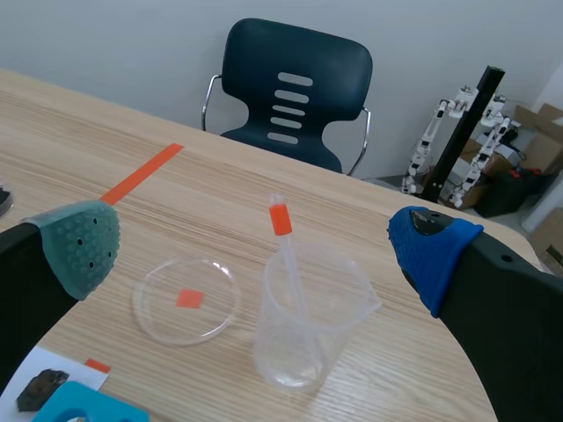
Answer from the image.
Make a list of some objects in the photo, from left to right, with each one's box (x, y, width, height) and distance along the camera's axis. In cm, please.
1. white paper: [0, 346, 108, 76]; 25.0 cm
2. clear petri dish: [0, 178, 13, 40]; 36.1 cm
3. dark brown rock: [17, 369, 52, 43]; 22.0 cm
4. blue plastic object: [24, 200, 96, 100]; 9.4 cm
5. orange tape strip: [84, 359, 27, 15]; 25.5 cm
6. orange tape strip: [100, 143, 83, 63]; 40.9 cm
7. clear petri dish: [132, 259, 108, 87]; 31.1 cm
8. orange tape strip: [176, 289, 28, 20]; 31.6 cm
9. dark blue chair: [201, 18, 171, 157]; 108.9 cm
10. clear plastic beaker: [254, 244, 126, 148]; 22.3 cm
11. orange tape strip: [268, 204, 24, 32]; 24.2 cm
12. blue plastic object: [388, 207, 95, 110]; 9.7 cm
13. cardboard box: [514, 105, 49, 69]; 199.8 cm

